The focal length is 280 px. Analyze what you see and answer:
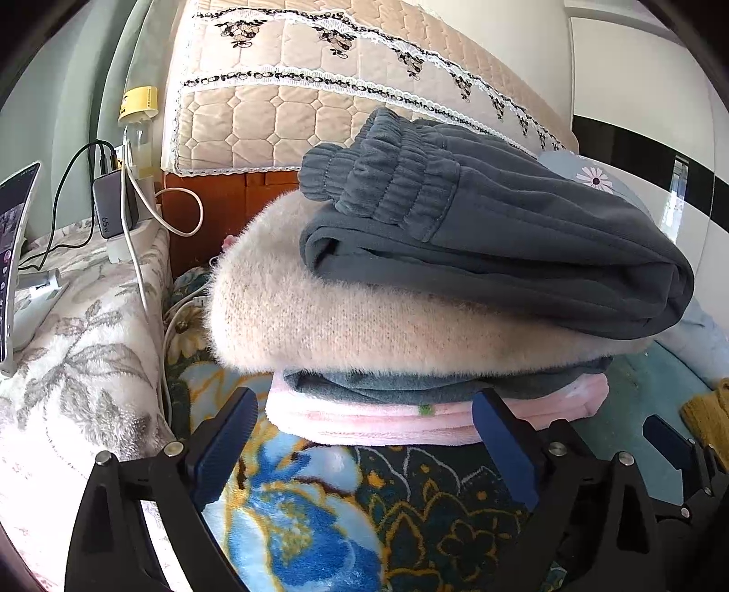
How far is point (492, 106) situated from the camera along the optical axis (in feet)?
1.732

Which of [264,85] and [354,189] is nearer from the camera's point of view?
[354,189]

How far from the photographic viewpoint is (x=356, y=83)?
1.165 feet

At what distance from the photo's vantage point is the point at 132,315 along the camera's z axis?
0.131 metres

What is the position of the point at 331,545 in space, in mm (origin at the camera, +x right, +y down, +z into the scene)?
(-17, 125, 111)

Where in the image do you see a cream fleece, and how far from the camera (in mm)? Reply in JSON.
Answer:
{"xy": [365, 328], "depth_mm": 123}

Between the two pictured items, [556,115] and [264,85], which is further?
[556,115]

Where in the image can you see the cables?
(134, 257)

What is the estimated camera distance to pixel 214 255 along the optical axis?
15.93 inches

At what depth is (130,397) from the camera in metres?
0.090

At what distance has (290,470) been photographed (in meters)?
0.149

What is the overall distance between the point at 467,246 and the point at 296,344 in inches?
3.55

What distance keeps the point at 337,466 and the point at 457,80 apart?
2.388ft

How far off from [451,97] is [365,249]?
1.901 feet

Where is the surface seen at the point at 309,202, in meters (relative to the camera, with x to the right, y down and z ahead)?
(-0.040, -0.082, 0.195)

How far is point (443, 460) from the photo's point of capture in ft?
0.550

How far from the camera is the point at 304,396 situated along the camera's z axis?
15.9 cm

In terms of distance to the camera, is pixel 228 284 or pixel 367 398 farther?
pixel 367 398

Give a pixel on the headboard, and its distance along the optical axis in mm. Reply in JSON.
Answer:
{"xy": [319, 105], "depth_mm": 350}

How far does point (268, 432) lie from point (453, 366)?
0.419 ft
